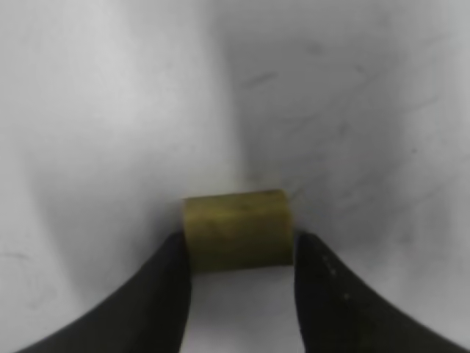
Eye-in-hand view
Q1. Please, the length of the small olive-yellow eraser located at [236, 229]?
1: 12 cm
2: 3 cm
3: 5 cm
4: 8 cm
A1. 2

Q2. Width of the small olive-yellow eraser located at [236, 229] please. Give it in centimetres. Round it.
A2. 2 cm

